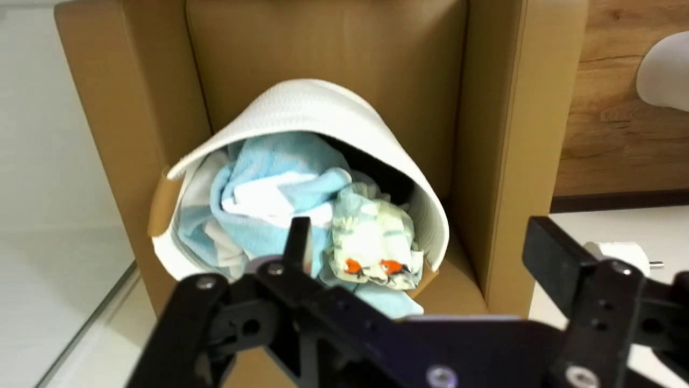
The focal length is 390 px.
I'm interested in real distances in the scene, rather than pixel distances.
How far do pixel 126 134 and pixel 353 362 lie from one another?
0.646 m

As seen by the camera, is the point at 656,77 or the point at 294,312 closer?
the point at 294,312

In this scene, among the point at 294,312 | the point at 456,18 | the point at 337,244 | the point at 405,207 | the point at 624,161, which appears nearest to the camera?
the point at 294,312

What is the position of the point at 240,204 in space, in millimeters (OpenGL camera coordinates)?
(-144, -13, -537)

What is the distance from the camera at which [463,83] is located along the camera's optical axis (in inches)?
32.64

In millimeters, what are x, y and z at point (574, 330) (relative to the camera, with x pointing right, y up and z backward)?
(48, -28, -83)

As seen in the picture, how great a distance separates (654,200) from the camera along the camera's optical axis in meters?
1.471

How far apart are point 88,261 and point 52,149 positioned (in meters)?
0.422

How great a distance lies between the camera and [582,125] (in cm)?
138.8

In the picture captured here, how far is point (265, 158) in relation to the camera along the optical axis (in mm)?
552

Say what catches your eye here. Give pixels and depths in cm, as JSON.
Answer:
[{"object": "white round basket", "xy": [311, 108], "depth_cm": 55.8}, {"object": "brown sofa", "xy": [329, 43], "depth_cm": 77.8}]

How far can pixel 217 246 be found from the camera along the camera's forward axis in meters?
0.641

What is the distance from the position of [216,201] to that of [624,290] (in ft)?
1.659

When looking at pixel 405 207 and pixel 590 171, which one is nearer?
pixel 405 207

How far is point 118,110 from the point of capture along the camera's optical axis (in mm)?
600

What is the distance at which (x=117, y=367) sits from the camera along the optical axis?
881mm

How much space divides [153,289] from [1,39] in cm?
103.6

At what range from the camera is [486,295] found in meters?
0.788
